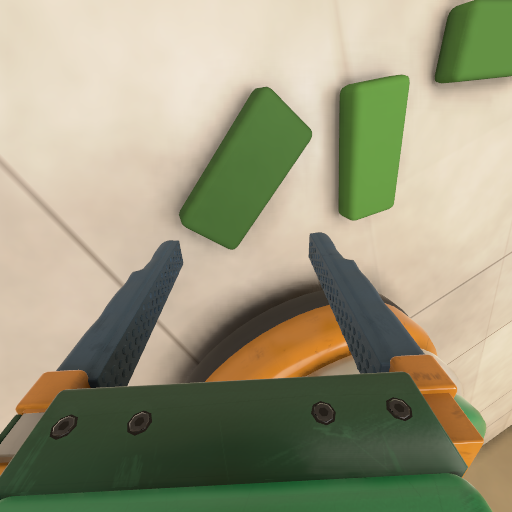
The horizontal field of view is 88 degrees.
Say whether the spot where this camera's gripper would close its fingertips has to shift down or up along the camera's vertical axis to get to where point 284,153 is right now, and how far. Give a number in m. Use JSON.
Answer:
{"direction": "up", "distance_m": 0.089}

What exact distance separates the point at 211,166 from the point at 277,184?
0.210 ft

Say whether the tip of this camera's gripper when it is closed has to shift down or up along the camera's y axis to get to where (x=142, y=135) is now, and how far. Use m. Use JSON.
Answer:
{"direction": "up", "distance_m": 0.097}

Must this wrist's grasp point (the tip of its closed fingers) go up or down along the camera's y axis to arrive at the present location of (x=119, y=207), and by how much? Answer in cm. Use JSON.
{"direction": "up", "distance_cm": 4.0}

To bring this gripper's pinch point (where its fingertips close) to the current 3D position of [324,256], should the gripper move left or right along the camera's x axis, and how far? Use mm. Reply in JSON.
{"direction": "right", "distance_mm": 42}

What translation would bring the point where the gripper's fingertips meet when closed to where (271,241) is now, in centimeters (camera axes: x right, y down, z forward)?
(2.6, -1.3, 15.1)

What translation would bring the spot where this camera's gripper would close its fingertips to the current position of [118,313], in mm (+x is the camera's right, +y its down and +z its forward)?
(-46, 27, -68)

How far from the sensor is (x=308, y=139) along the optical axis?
0.243 meters

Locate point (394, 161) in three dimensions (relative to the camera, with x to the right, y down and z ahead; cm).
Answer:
(15.2, -10.4, 28.9)

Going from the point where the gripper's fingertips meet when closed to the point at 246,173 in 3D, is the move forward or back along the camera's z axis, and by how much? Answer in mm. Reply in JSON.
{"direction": "forward", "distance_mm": 68}

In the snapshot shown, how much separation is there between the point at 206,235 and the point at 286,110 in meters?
0.130

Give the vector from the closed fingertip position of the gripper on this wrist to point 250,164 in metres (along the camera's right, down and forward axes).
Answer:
(0.002, -0.076, 0.066)

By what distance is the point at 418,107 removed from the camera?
0.306 meters

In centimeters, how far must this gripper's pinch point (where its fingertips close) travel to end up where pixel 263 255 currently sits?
15.7

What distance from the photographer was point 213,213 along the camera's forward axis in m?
0.243

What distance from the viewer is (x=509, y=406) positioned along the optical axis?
3.959 feet

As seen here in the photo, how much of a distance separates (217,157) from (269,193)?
0.191 feet

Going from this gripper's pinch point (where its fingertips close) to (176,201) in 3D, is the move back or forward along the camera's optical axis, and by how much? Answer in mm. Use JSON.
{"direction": "forward", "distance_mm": 89}

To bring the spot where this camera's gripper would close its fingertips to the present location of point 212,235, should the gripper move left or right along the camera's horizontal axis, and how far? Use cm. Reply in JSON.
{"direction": "left", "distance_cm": 3.5}

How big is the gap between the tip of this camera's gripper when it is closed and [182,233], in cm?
12.9
